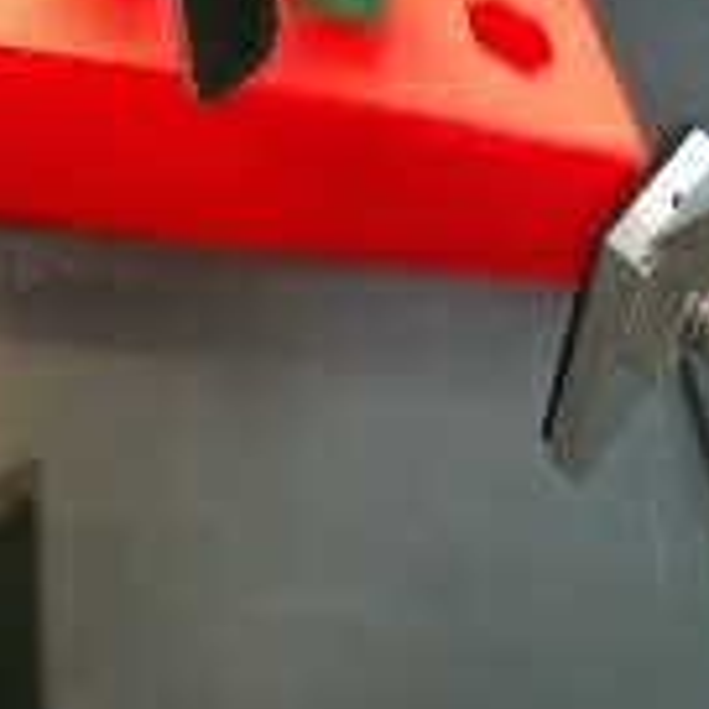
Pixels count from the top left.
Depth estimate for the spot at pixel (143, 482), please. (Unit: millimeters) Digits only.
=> 220
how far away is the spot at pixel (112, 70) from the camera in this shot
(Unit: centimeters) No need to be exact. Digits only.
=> 23
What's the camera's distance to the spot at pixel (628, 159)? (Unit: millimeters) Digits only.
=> 278
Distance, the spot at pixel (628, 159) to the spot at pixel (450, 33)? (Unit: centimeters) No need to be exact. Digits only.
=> 7
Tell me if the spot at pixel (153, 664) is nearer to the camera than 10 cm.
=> no
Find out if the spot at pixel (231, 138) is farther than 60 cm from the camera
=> no
